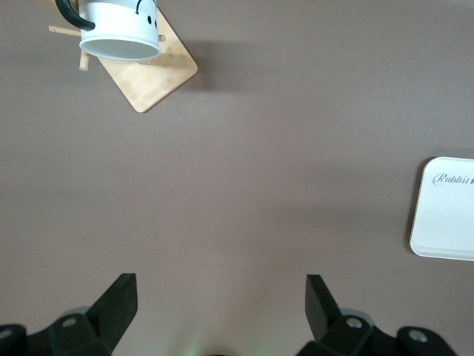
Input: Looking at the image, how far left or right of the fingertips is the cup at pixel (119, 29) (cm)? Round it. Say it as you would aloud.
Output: twelve centimetres to the left
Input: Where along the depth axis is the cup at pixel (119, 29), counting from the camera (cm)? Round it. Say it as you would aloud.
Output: thirty-two centimetres
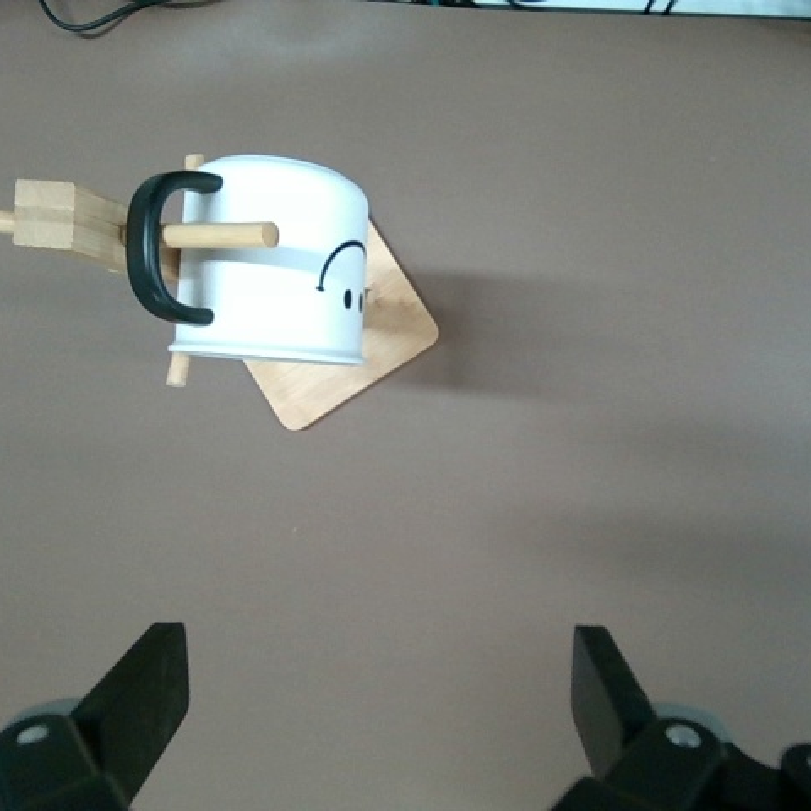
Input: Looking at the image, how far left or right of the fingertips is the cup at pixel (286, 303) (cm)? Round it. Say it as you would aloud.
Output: five centimetres to the left
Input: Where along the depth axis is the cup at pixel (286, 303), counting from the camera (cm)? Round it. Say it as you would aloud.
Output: twenty-eight centimetres
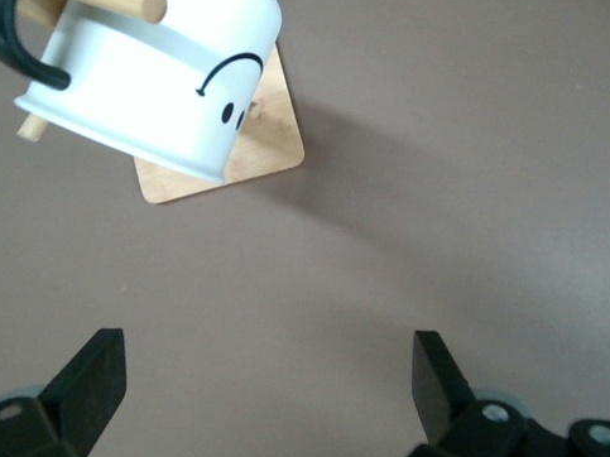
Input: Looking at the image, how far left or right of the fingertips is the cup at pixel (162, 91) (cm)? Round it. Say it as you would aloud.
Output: four centimetres to the left
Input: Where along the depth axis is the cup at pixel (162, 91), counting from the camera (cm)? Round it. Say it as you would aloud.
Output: eighteen centimetres
